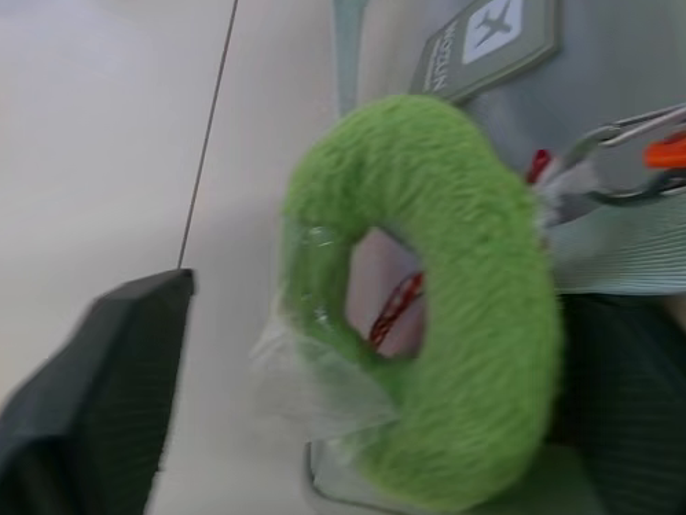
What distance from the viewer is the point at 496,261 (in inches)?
2.99

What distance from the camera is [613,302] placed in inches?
3.13

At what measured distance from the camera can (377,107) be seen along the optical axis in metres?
0.091

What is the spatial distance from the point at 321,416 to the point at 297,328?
1.5cm

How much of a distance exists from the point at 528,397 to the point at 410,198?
0.033 m

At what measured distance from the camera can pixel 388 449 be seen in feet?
0.271

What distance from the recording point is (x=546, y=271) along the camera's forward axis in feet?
0.257

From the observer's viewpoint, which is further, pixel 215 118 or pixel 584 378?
pixel 215 118

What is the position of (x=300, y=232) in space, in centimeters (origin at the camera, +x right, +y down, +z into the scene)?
(-0.7, -0.4, 9.3)

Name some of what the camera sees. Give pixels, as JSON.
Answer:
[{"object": "small lime-green fuzzy ring-shaped keychain", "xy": [428, 297]}]

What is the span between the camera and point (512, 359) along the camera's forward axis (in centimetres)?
7.5

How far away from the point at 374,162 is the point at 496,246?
0.024 metres

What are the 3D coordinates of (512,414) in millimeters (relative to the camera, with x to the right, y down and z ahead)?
(23, 21, 74)

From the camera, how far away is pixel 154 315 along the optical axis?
0.274 ft

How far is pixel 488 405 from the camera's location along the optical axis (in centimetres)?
7.5

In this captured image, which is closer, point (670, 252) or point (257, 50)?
point (670, 252)

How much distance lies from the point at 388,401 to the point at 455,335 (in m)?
0.015
